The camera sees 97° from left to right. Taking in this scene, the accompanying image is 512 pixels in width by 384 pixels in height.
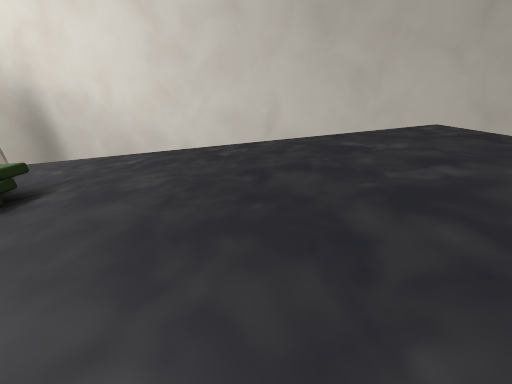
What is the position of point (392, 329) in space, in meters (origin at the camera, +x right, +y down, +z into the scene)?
(0.043, 0.043, 0.071)

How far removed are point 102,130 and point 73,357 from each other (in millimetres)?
2479

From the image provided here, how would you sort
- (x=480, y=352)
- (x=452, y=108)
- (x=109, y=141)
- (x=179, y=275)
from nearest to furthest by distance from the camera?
(x=480, y=352) < (x=179, y=275) < (x=452, y=108) < (x=109, y=141)

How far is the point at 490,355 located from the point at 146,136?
2327 mm

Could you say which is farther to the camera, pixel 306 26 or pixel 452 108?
pixel 452 108

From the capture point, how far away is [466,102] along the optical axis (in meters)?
1.783

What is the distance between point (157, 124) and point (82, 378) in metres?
2.209

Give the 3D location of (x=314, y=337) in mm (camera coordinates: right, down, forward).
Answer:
(18, 46, 71)

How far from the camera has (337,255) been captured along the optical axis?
0.344ft

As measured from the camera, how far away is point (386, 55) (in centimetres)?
169.7

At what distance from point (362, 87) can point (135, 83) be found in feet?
6.121

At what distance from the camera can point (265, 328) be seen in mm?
75

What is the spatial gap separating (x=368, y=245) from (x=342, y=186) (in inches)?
3.07

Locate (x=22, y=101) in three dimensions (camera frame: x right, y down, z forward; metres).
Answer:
(-2.085, -0.808, 2.006)

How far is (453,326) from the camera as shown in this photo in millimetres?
69

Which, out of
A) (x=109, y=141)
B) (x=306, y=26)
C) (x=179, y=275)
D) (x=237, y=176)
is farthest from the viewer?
(x=109, y=141)

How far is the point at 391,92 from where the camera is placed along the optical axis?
5.873ft

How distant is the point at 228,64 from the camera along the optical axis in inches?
70.41

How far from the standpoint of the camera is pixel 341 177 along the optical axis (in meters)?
0.199

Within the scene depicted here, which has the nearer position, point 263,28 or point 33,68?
point 263,28

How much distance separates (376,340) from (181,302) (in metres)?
0.070

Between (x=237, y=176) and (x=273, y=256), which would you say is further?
(x=237, y=176)

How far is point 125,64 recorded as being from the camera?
1.837 metres
